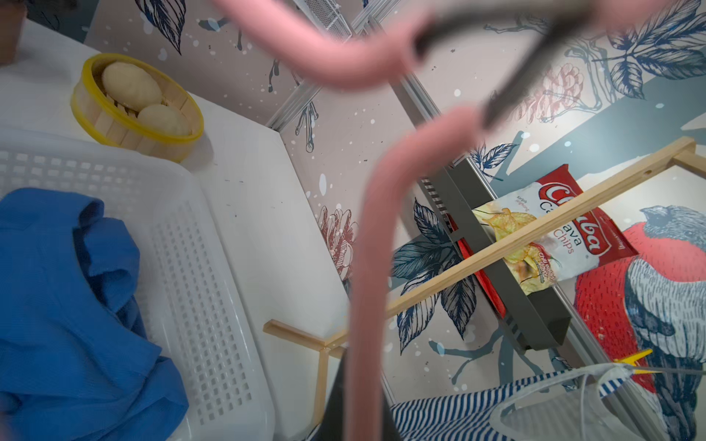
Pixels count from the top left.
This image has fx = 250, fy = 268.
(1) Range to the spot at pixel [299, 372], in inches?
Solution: 17.4 in
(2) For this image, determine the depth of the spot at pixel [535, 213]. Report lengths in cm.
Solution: 44.0 cm
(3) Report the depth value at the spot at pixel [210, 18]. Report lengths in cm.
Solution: 55.1 cm
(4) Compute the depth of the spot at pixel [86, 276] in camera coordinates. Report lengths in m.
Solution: 0.232 m
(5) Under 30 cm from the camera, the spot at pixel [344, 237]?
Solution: no
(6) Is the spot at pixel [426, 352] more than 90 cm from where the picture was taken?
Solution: no
